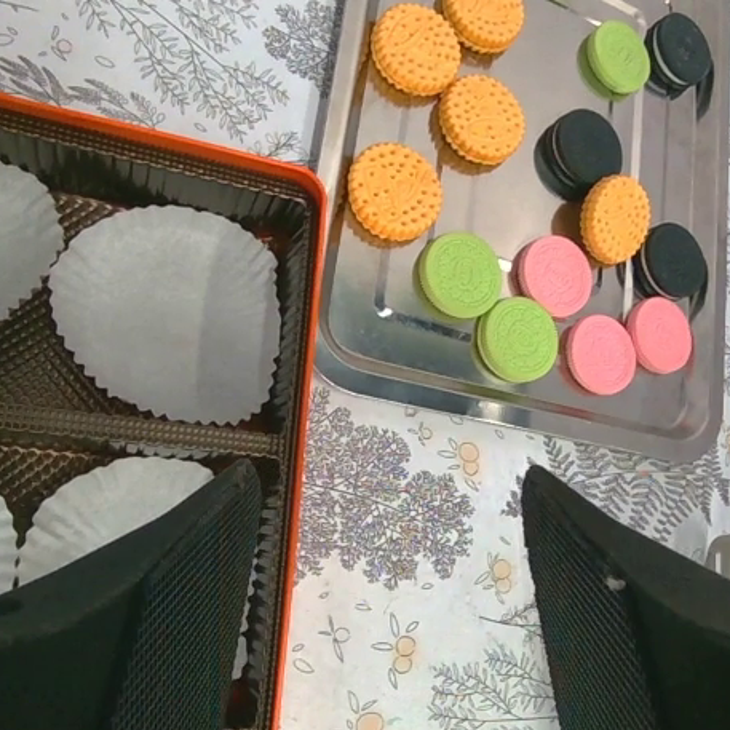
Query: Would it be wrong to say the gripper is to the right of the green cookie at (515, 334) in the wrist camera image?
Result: yes
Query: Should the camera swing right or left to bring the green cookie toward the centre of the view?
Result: right
